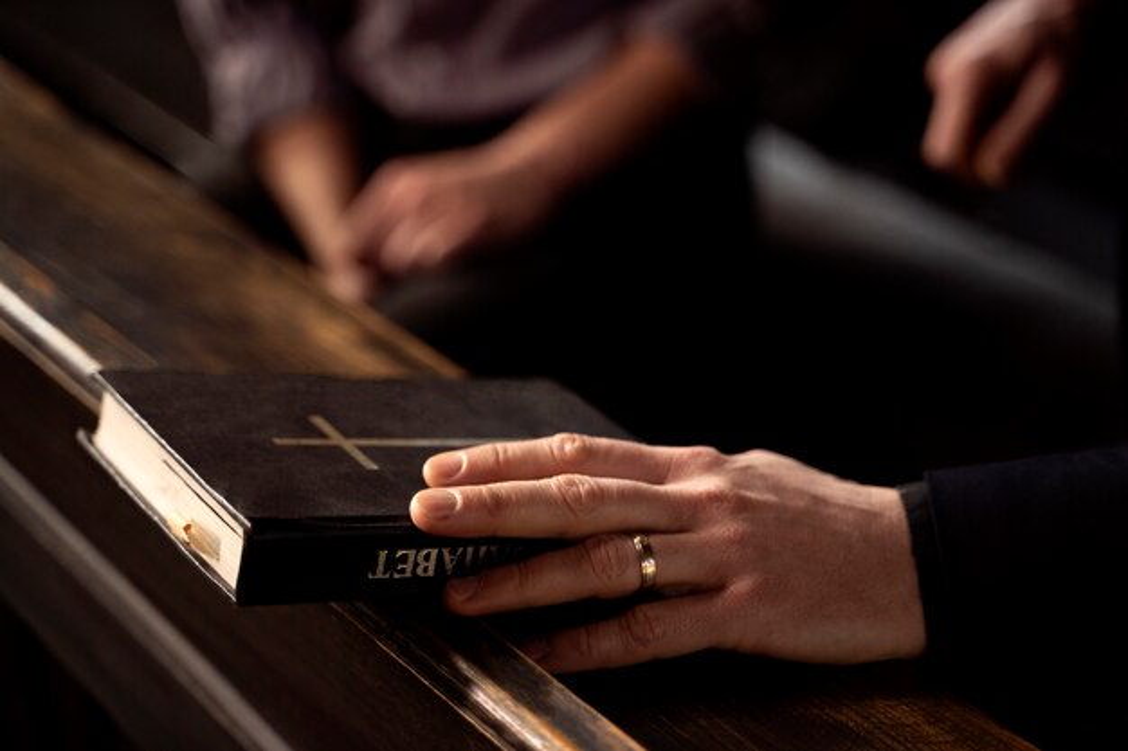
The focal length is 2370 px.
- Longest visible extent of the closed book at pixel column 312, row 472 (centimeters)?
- Roughly 18.5 centimeters.
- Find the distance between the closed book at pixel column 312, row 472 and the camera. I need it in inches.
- Somewhere near 33.5 inches.
